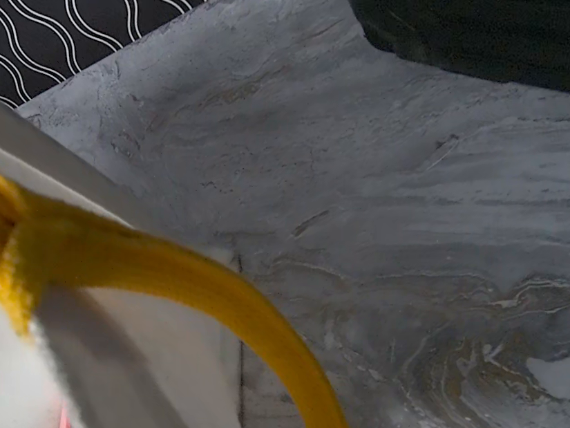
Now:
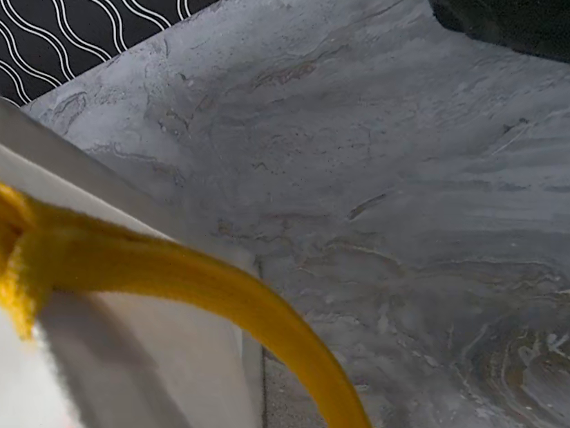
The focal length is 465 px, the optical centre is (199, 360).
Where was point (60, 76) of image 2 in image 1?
[16, 98]
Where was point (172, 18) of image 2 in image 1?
[123, 40]
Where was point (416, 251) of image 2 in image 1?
[359, 266]
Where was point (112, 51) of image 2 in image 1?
[66, 73]
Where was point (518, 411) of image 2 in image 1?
[458, 422]
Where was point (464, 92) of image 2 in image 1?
[399, 109]
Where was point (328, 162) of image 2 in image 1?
[273, 180]
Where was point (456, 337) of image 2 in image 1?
[398, 350]
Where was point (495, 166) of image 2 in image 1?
[429, 181]
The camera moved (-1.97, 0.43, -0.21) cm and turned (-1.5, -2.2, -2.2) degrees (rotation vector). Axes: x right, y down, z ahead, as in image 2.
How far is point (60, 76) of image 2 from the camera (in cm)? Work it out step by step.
In image 1: (16, 98)
Lens distortion: small, but non-square pixels can throw off triangulation
Depth by eye ≈ 54.3 cm
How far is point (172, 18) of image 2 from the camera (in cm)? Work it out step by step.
In image 1: (123, 40)
Lens distortion: small, but non-square pixels can throw off triangulation
Depth by eye ≈ 46.1 cm
